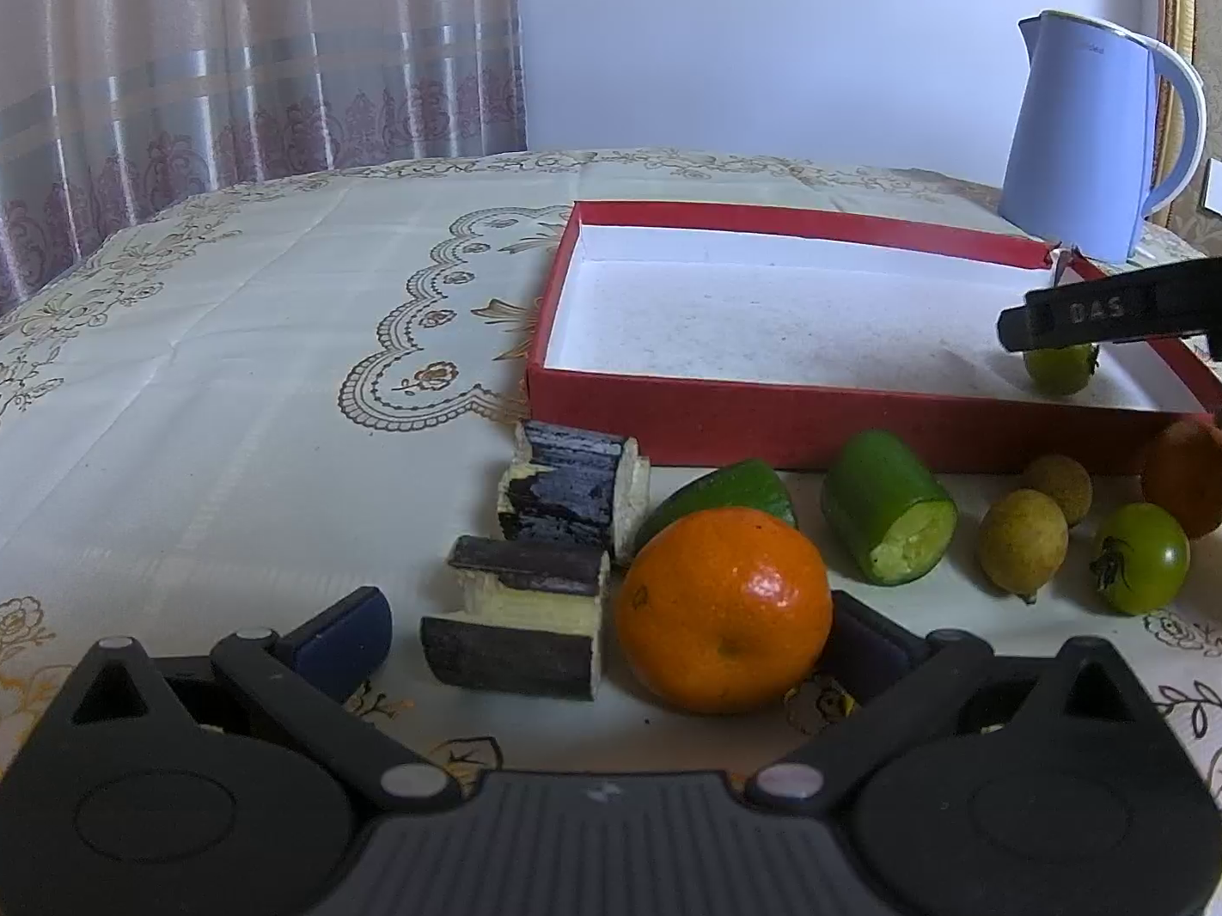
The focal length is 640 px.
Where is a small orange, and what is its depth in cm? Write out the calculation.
Location: (724, 608)
Edge pixels: (616, 626), (830, 594)
Span in the image = √((830 - 616)² + (626 - 594)²) = 216 px
Actual span ≈ 4.2 cm
Distance from the camera = focal length × actual span / span in the image = 640 × 4.2 / 216 = 12.4 cm
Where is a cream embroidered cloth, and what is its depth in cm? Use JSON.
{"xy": [260, 411], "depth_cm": 22.9}
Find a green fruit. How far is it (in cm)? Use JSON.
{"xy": [886, 507], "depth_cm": 15.1}
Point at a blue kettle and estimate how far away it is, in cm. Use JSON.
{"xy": [1077, 181], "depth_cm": 42.2}
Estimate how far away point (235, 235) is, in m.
0.429
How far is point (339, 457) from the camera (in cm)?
20.5
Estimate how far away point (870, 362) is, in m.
0.255
